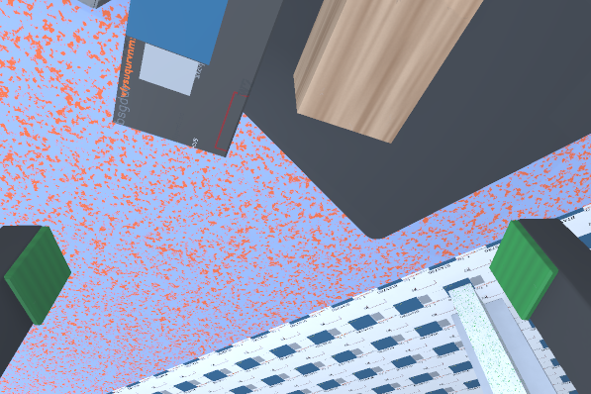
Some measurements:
Taken left-right from the claw, the box at pixel x=202, y=26 is located 0.9 in left.
For the fingertips to be even with the box at pixel x=202, y=26, the arm must advance 2.1 in.
Point x=11, y=64 is at a depth of 8.4 in.
The forward distance from the fingertips along the approach axis to the block at pixel x=396, y=19 is 3.8 in.
In this image, the block at pixel x=396, y=19 sits on the gripper's right.
Point x=366, y=26 is located 4.2 in from the end effector's fingertips.
